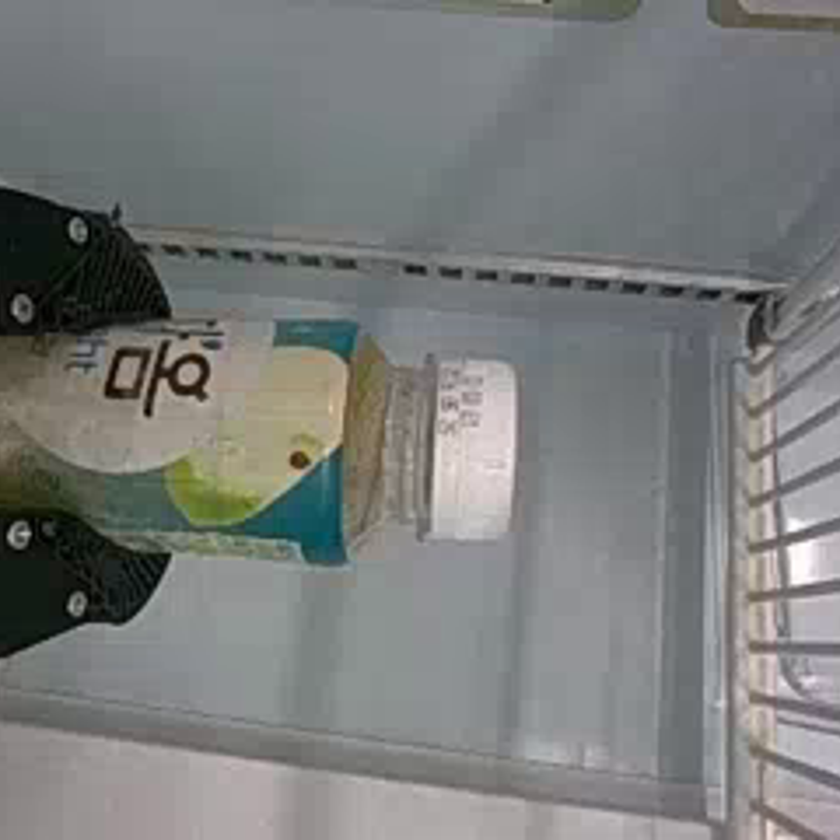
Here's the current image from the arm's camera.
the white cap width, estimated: 1.5 cm
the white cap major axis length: 3.4 cm
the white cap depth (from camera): 14.1 cm
